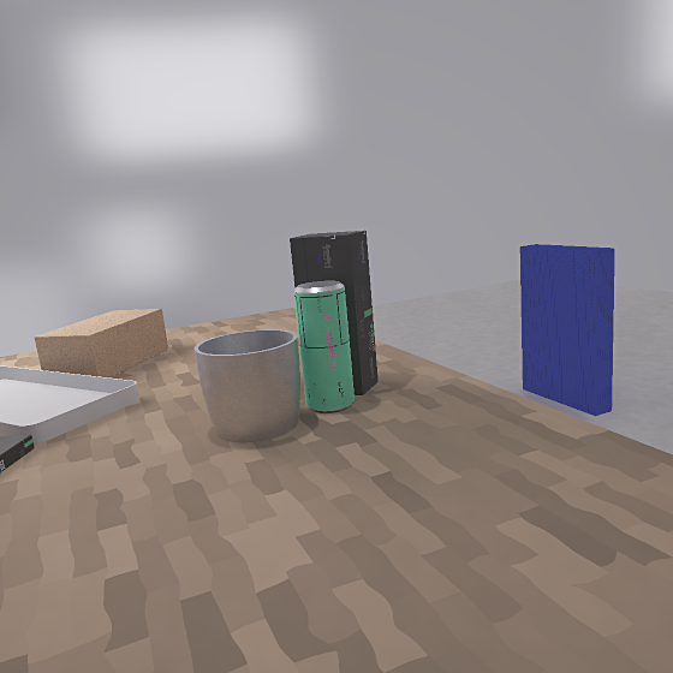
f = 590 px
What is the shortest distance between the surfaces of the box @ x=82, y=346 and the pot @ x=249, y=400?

27.3 centimetres.

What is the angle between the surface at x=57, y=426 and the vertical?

0 deg.

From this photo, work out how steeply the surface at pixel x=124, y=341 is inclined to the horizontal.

90 deg.

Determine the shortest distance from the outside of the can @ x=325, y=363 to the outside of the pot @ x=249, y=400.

0.8 centimetres.

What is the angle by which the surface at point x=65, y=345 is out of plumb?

0 deg.

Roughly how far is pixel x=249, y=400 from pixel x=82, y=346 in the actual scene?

37.4 centimetres.

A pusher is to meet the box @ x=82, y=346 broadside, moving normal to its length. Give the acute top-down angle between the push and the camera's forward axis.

74 deg.

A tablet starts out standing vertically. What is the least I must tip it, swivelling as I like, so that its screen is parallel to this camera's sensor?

13 deg.

